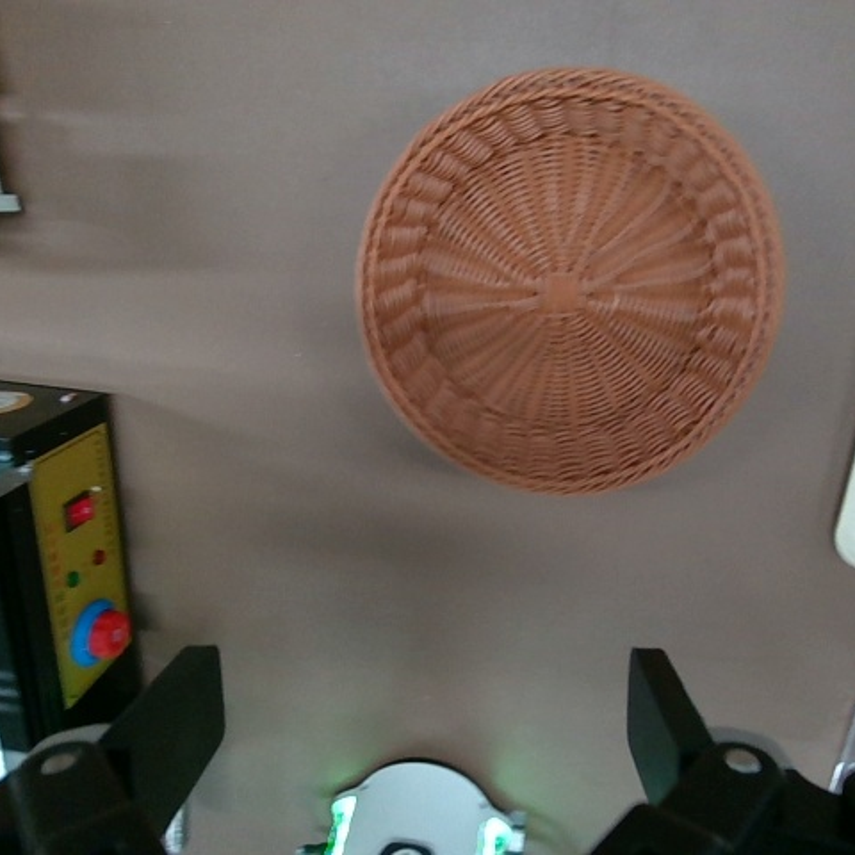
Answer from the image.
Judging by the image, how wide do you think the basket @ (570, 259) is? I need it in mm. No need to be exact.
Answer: 288 mm.
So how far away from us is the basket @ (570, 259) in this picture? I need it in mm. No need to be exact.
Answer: 512 mm.
